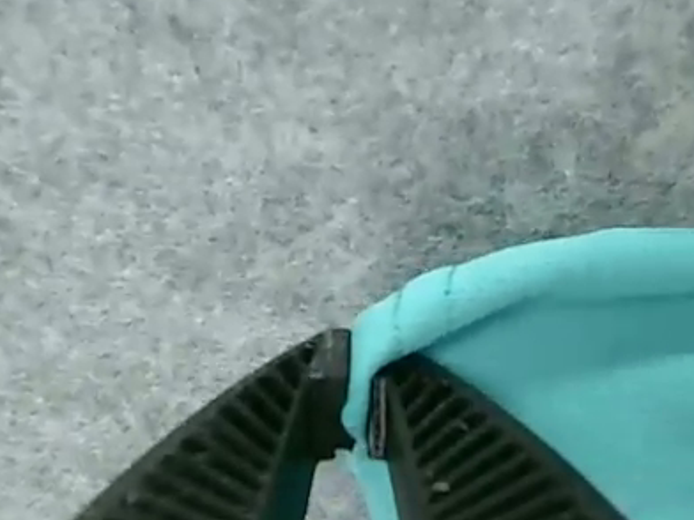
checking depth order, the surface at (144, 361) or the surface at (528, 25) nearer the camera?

surface at (528, 25)

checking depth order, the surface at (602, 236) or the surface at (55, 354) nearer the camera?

surface at (602, 236)

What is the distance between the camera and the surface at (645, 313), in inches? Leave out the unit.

4.9

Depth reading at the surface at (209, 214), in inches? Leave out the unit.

5.4

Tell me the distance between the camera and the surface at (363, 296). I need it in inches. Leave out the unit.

5.5

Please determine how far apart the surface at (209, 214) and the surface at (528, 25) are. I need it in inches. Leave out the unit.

2.4

